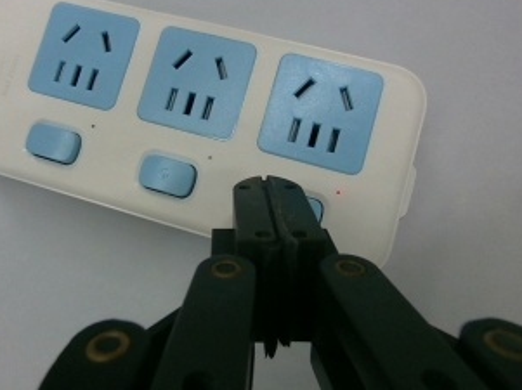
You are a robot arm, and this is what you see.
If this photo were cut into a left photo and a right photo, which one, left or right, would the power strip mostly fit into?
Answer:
Left.
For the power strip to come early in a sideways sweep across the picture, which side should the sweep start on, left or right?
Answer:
Left.
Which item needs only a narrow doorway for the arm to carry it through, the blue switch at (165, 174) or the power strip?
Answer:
The blue switch.
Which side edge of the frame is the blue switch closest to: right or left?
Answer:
Left.
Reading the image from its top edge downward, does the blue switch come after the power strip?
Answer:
Yes.
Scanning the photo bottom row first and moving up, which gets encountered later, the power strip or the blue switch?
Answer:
The power strip.
